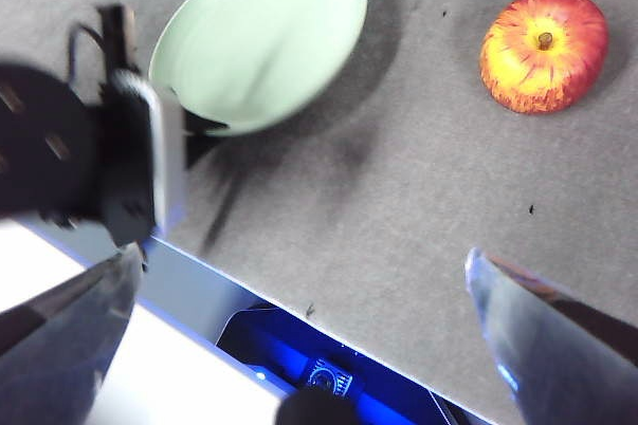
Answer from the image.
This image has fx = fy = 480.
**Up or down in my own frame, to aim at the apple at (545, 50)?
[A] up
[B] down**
[A]

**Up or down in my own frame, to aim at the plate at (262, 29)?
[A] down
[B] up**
[B]

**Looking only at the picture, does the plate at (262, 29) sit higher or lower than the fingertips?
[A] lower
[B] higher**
[B]

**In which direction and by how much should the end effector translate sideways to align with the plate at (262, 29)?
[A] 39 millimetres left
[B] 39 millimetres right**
[A]

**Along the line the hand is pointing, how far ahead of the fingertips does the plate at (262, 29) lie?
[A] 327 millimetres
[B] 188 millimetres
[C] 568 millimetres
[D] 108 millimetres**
[A]

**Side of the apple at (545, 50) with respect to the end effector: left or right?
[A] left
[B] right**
[B]

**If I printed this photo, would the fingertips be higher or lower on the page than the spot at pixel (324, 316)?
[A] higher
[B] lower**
[A]

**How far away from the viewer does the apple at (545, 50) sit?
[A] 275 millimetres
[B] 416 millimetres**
[A]

